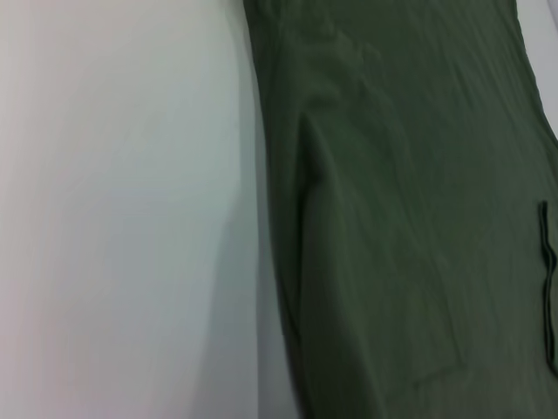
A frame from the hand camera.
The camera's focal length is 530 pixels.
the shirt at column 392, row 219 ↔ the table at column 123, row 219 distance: 16.0 centimetres
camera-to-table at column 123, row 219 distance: 16.4 centimetres
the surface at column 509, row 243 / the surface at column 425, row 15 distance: 19.5 centimetres
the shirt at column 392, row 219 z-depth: 28.0 centimetres
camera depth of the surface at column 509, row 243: 39.3 centimetres
